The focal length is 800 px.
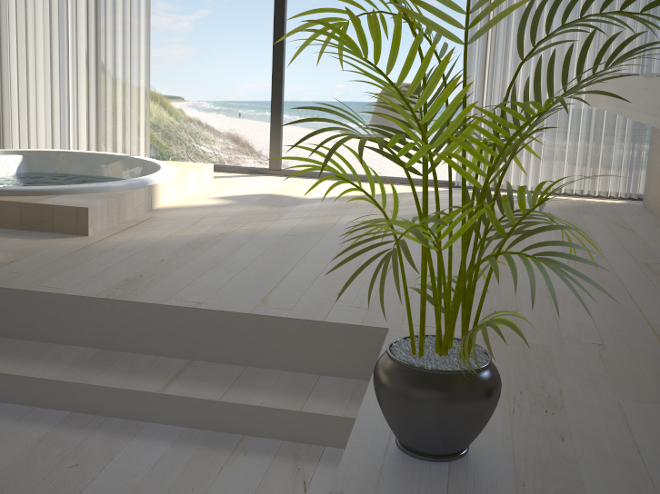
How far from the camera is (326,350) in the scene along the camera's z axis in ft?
8.11

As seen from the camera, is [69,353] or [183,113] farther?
[183,113]

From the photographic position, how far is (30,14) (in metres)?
5.46

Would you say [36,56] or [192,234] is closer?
[192,234]

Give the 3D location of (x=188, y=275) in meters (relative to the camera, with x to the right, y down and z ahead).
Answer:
(-0.51, 0.10, 2.90)

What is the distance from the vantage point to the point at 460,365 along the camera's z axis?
1.58 meters

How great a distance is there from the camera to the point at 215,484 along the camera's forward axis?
2.02 meters

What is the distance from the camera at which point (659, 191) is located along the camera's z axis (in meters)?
4.48

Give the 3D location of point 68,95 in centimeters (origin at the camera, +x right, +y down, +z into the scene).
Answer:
(-183, -106, 555)

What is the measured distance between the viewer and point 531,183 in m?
5.11

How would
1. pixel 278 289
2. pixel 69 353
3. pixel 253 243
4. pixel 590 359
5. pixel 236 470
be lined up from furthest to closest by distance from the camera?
pixel 253 243, pixel 278 289, pixel 69 353, pixel 590 359, pixel 236 470

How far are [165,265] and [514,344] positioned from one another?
53.2 inches

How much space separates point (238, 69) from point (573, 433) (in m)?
14.1

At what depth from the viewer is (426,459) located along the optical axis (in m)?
1.62

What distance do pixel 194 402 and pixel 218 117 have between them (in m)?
13.4

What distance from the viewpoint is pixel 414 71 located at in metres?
15.2

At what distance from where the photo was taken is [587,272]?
321 centimetres

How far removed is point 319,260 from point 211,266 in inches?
17.4

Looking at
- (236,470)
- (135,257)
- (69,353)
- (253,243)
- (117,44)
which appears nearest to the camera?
(236,470)

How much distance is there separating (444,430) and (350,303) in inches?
44.0

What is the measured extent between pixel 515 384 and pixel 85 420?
1.21 metres

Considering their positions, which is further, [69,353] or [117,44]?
[117,44]

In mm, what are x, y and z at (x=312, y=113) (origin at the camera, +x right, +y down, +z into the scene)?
(-345, -2601, 15490)
